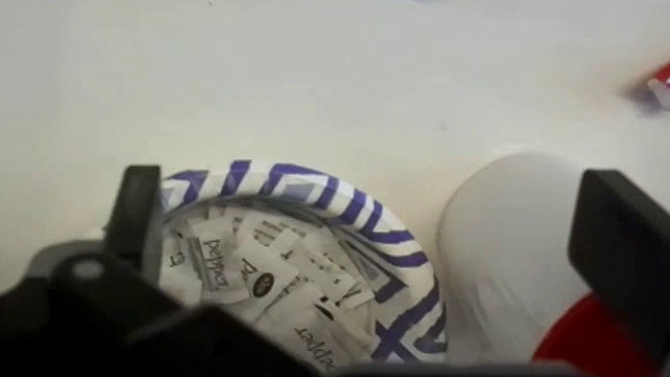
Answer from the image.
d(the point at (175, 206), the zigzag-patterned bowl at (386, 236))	8 centimeters
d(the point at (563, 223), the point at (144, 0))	16 centimeters
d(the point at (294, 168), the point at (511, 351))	9 centimeters
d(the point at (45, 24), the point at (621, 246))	21 centimeters
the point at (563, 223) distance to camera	26 centimeters
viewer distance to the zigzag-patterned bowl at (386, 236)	28 centimeters
